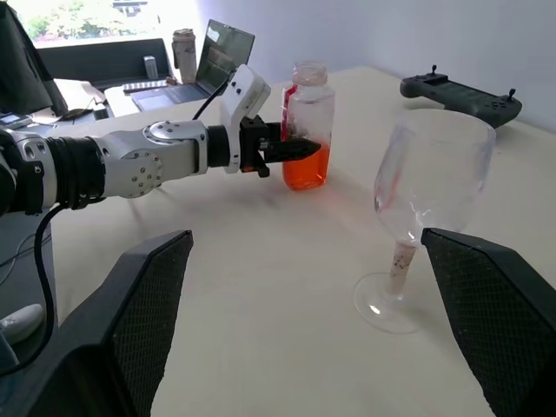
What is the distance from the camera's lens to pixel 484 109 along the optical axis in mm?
524

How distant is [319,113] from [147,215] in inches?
9.17

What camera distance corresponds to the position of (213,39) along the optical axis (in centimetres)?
101.6

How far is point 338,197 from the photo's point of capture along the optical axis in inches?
16.92

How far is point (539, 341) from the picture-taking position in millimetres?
61

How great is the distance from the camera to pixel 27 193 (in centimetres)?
28.3

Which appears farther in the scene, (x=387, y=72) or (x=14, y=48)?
(x=14, y=48)

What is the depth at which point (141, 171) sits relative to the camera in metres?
0.336

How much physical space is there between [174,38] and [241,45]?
239mm

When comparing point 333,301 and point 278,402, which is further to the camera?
point 333,301

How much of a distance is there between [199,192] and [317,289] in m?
0.208

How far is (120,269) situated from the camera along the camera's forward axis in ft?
0.239

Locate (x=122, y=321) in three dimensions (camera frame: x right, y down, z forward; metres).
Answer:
(-0.027, 0.020, 0.061)

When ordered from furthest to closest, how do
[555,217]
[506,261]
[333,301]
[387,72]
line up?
[387,72], [555,217], [333,301], [506,261]

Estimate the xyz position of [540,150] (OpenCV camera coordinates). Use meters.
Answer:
(0.410, -0.090, 0.520)

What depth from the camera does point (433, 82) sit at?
2.026 ft

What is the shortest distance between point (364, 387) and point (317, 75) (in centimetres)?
29.5

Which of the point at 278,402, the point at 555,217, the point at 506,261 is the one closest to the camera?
the point at 506,261

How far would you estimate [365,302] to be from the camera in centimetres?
30.4

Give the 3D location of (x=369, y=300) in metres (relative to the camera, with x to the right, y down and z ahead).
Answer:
(0.086, 0.082, 0.307)

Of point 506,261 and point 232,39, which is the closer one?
point 506,261

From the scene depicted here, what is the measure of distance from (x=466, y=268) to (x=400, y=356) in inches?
8.42

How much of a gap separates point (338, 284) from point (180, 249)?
0.250 m
